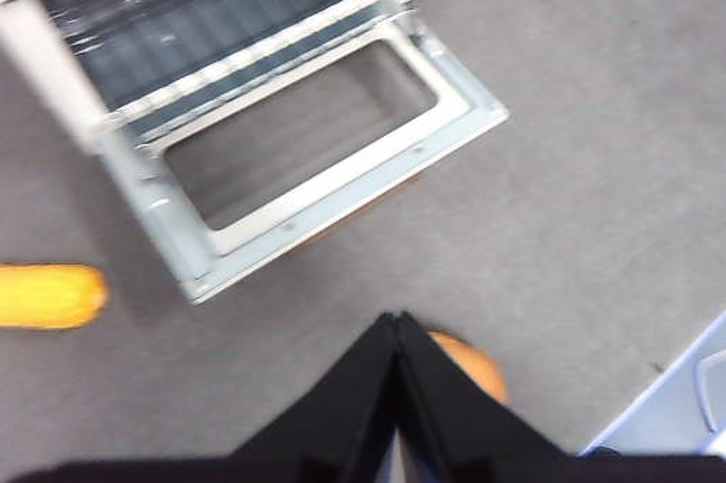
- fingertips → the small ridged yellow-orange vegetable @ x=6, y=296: 42.7 cm
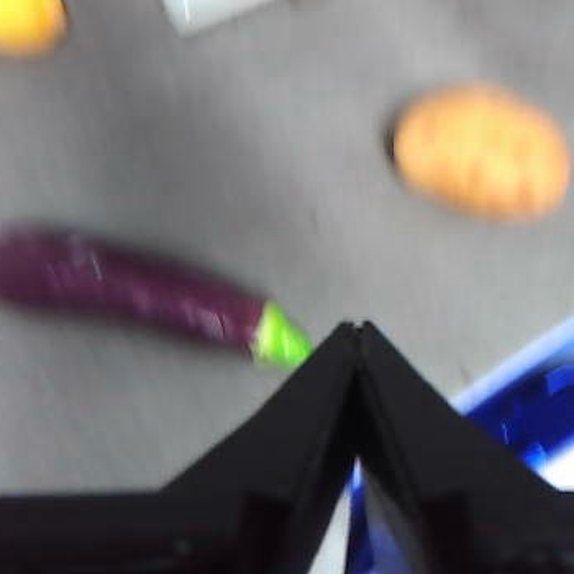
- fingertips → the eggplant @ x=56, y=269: 26.5 cm
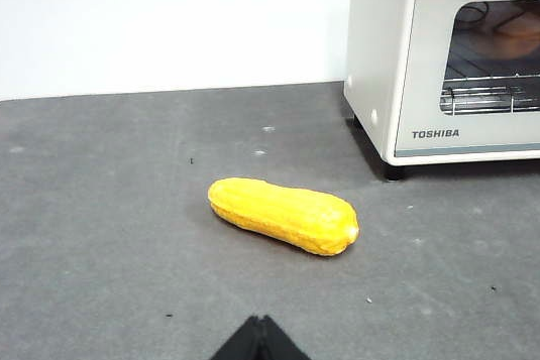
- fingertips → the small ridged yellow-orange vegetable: 21.2 cm
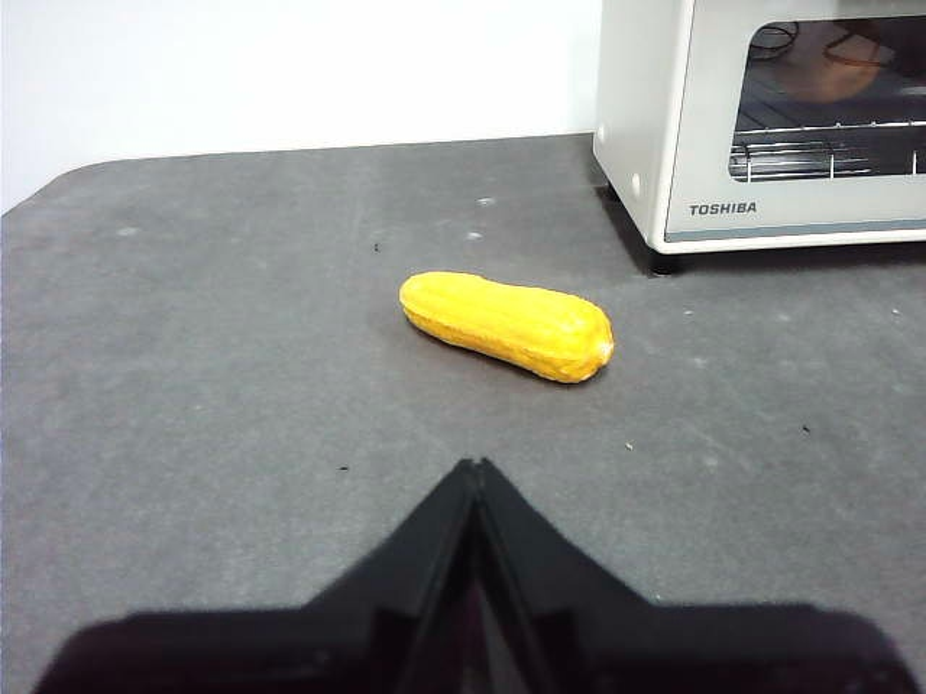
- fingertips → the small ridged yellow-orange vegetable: 21.3 cm
